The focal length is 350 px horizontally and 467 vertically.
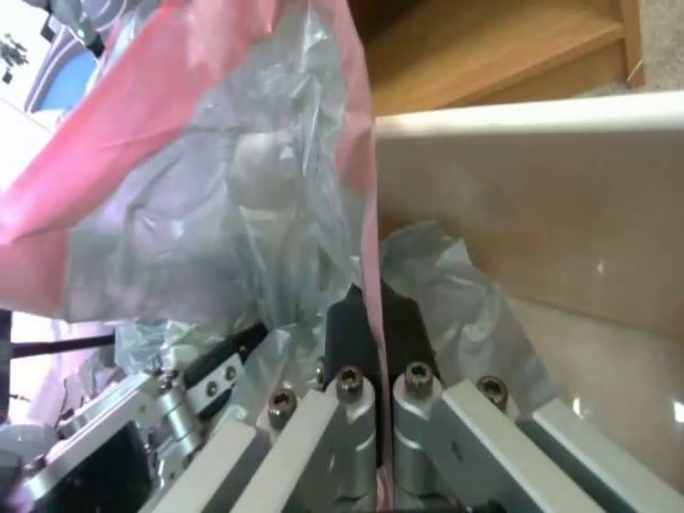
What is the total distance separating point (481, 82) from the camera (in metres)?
0.458

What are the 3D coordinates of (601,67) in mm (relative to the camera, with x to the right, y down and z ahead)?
(306, -167, 405)

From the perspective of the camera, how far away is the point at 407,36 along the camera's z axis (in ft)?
1.900

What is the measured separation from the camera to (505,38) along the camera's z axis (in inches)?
17.47

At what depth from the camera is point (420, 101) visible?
508 millimetres

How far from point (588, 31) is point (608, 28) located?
18 millimetres

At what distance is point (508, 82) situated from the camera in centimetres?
45.0

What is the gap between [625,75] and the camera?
1.294ft

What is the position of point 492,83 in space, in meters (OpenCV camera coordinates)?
(0.196, -0.169, 0.450)

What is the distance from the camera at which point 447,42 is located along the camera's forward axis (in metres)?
0.511

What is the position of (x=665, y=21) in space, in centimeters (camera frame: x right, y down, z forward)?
(36.9, -20.1, 39.3)

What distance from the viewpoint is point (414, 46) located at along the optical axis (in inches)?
22.04

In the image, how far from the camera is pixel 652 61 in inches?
15.28

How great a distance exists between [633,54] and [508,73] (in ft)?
0.408
